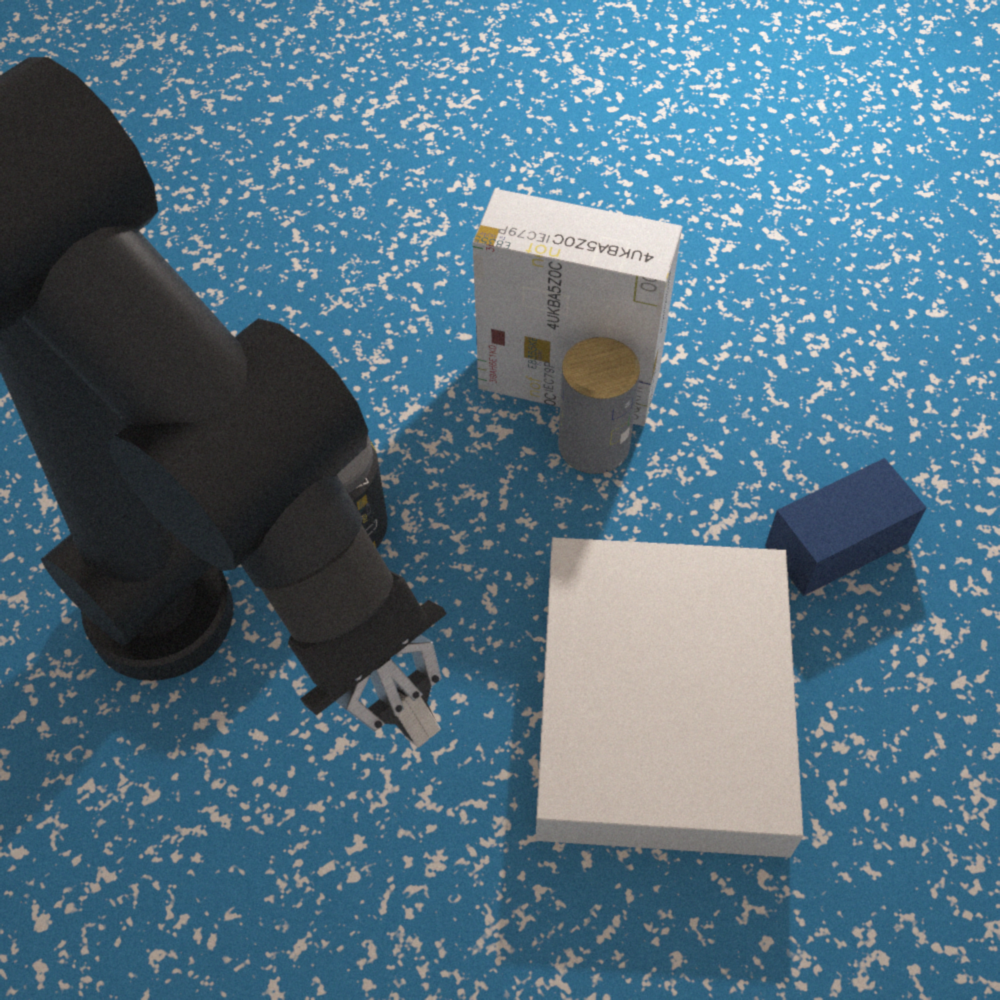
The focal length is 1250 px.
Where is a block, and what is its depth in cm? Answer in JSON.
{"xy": [845, 525], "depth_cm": 104.5}
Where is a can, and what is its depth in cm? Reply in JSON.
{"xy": [597, 404], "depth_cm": 105.3}
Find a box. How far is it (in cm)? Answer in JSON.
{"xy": [567, 292], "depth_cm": 105.0}
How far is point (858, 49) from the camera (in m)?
1.46
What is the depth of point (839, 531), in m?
1.04
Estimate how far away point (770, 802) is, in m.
0.93
